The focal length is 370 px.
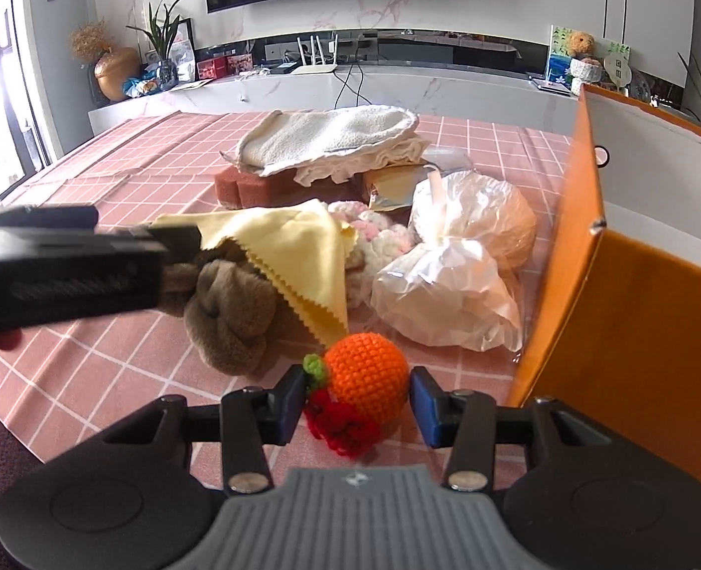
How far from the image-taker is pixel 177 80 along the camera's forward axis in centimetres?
169.4

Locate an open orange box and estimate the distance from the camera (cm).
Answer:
(649, 329), 8.3 cm

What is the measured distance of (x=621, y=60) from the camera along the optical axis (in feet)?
3.511

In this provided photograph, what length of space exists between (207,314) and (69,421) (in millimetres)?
118

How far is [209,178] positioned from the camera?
1.269ft

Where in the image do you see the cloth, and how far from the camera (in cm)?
(295, 254), 18.2 cm

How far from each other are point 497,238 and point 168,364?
201 millimetres

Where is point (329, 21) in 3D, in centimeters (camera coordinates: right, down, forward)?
(-10.5, -122.9, 143.0)

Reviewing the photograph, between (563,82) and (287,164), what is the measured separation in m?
1.600

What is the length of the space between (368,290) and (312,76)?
1.500m

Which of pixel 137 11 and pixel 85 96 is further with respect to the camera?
pixel 85 96

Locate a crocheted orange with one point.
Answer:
(368, 379)

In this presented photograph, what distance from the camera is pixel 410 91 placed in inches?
52.70

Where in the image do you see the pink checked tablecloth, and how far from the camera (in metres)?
(116, 349), 0.205 metres

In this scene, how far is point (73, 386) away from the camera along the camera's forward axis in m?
0.183

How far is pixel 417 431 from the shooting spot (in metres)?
0.160

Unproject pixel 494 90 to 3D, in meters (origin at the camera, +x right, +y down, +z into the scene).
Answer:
(0.554, -0.754, 1.230)

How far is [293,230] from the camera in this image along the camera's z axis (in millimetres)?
192

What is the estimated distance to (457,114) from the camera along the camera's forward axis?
4.401 feet

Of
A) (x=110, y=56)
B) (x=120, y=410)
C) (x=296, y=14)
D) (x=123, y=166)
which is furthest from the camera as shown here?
(x=110, y=56)

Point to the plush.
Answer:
(231,309)

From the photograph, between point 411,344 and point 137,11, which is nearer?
point 411,344
